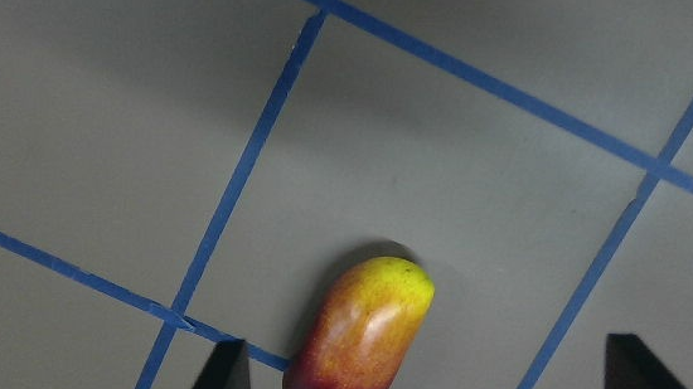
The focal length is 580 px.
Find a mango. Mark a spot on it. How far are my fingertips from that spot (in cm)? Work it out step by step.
Where the fingertips would meet: pixel (422, 350), depth ≈ 16.0 cm
Mango: pixel (342, 372), depth ≈ 34.4 cm
Forward = object depth − fingertip depth = 34.4 − 16.0 = 18.4 cm
Right of the fingertips ≈ -3.3 cm
Down from the fingertips ≈ 7.9 cm
Straight-line distance = √(forward² + right² + down²) = √(18.4² + (-3.3)² + 7.9²) = 20.3 cm
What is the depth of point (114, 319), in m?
0.397
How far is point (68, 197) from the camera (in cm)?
38.0
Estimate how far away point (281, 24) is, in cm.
35.7
